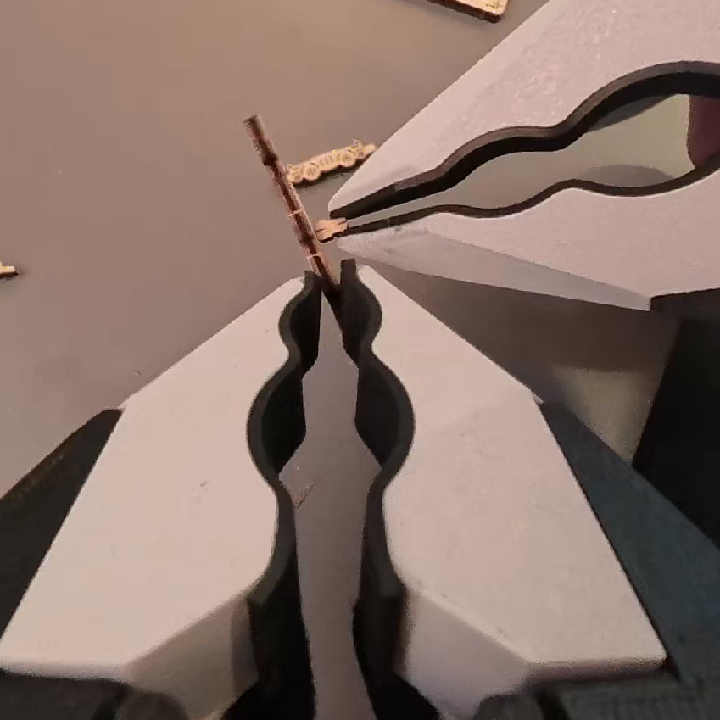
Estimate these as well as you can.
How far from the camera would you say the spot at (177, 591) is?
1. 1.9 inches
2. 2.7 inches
2. 2.7 inches
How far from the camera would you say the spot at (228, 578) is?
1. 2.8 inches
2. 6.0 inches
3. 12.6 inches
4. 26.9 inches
1. 2.8 inches
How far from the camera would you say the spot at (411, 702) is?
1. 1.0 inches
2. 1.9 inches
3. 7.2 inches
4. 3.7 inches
3. 7.2 inches
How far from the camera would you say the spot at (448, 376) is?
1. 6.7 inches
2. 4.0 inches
2. 4.0 inches
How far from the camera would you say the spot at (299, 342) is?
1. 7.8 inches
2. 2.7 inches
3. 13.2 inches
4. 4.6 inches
4. 4.6 inches
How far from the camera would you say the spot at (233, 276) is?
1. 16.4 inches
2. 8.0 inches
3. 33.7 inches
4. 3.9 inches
2. 8.0 inches
